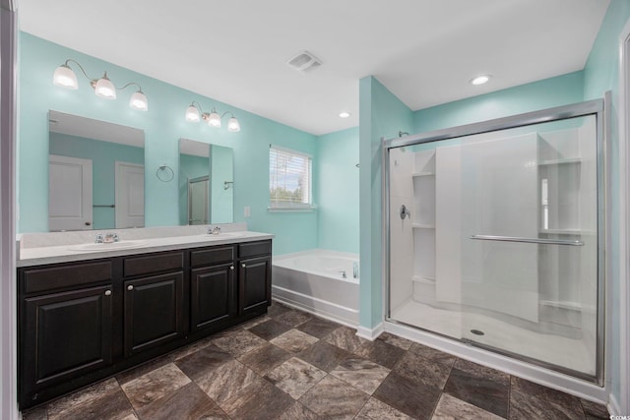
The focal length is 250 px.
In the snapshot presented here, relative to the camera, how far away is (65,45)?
76.0 inches

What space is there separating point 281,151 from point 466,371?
3.26m

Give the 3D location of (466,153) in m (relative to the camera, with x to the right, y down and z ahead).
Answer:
(1.45, -0.54, 2.37)

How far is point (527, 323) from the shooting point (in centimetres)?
213

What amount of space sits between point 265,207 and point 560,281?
3.13m

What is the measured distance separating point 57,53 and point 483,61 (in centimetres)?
347

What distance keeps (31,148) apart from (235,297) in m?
1.96

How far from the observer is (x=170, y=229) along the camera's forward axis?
8.18ft

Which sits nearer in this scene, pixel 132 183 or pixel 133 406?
pixel 133 406

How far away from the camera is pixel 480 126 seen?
2002 millimetres

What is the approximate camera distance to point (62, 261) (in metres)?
1.48

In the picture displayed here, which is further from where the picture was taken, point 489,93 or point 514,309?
point 489,93

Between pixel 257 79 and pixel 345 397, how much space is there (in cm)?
273

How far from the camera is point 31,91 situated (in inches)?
71.4

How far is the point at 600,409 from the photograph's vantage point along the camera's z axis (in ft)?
4.77

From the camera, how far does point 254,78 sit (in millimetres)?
2420

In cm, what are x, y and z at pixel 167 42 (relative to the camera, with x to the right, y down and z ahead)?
(-113, -129, 190)

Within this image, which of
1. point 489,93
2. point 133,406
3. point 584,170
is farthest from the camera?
point 489,93

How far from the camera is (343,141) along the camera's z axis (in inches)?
156

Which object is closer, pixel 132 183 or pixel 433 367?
pixel 433 367

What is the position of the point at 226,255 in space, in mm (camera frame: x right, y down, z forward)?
(-839, 431, 2350)

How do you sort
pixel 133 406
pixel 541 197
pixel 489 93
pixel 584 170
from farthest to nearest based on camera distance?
pixel 489 93 > pixel 541 197 > pixel 584 170 > pixel 133 406

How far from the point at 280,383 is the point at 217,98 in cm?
289
